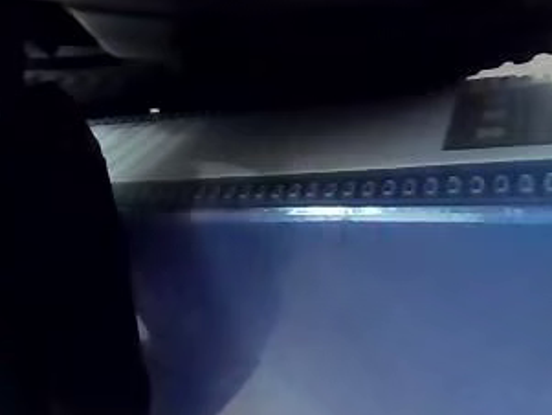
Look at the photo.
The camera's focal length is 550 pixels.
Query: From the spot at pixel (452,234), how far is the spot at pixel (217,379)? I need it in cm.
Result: about 4.3 centimeters
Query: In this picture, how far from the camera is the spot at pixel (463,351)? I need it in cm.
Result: about 7.2 centimeters
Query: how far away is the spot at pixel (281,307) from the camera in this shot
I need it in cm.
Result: about 7.4 centimeters
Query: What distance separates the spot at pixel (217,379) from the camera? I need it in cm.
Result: about 8.5 centimeters
